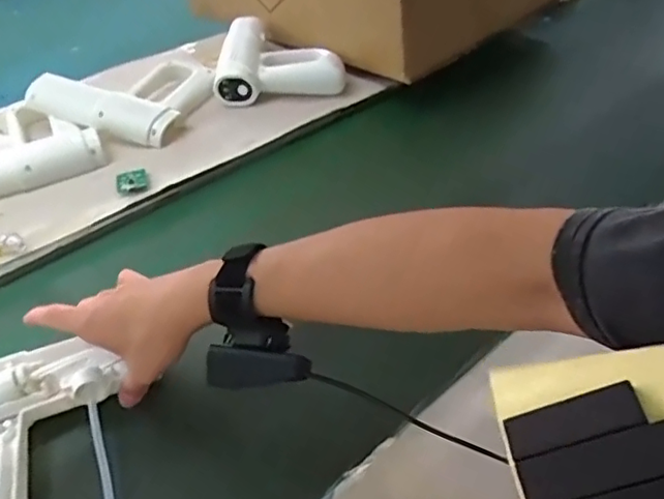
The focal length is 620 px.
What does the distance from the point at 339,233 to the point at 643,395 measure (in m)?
0.192

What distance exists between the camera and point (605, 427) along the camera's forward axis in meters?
0.270

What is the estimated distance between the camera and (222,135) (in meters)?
0.823

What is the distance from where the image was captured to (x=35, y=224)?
0.686 metres

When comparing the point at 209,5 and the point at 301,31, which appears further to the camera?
the point at 209,5

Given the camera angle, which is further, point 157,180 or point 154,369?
point 157,180

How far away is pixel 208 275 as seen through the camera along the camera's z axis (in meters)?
0.435

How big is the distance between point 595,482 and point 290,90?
72.7cm

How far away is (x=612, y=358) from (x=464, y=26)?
777 millimetres

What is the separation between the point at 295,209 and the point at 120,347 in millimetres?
501

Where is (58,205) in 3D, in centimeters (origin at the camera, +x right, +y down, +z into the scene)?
(-31.9, -5.1, 72.0)

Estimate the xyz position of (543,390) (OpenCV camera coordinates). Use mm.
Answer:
(102, 68, 299)

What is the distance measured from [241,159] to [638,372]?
1.920 ft

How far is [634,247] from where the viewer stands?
0.998 feet

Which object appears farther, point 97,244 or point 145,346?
point 97,244

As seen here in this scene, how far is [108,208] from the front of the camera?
71.2 cm

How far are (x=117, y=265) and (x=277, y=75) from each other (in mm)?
358

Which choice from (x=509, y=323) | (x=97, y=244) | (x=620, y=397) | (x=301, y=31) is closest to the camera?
(x=620, y=397)

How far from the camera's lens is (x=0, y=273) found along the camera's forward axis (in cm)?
64.0

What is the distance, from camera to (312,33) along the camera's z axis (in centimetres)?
97.0

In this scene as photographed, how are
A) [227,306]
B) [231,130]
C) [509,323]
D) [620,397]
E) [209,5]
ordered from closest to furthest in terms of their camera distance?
[620,397] < [509,323] < [227,306] < [231,130] < [209,5]

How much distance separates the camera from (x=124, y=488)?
17.78 inches

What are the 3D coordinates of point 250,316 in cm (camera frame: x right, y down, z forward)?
(-5.5, 4.6, 42.1)
